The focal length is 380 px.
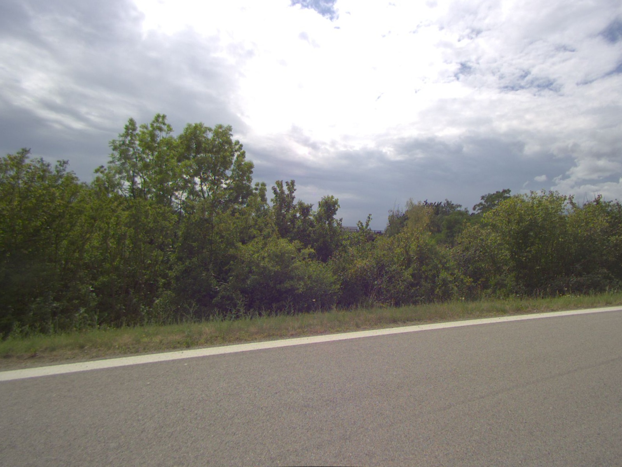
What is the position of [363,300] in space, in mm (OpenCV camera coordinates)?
(1819, 2216, 13147)

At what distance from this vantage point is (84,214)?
9271 mm

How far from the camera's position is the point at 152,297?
11.8 m

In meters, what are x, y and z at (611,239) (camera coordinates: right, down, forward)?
(12.97, 0.26, 16.22)

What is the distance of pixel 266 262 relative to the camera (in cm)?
1143

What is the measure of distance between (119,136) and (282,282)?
1177 cm

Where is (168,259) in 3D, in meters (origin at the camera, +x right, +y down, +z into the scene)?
(-4.32, 0.76, 11.68)

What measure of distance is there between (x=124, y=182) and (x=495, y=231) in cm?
1673

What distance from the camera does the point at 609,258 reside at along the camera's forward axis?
17.6 meters

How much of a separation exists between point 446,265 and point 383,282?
183 inches

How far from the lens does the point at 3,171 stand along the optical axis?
9827mm

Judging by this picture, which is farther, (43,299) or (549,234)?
(549,234)

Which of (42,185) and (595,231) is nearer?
(42,185)

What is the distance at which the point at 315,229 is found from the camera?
1594cm

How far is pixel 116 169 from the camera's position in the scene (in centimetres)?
1669

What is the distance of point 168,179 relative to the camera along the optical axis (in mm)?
15164

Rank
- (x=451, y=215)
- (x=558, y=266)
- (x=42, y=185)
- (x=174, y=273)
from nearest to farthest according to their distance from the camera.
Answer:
(x=42, y=185), (x=174, y=273), (x=558, y=266), (x=451, y=215)

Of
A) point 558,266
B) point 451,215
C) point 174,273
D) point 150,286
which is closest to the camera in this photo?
point 174,273

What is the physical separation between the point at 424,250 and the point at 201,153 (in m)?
10.5

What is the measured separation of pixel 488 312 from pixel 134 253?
30.1 feet

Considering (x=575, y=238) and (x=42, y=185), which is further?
(x=575, y=238)

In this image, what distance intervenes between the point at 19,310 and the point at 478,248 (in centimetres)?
1777

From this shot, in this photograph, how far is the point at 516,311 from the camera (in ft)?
25.6
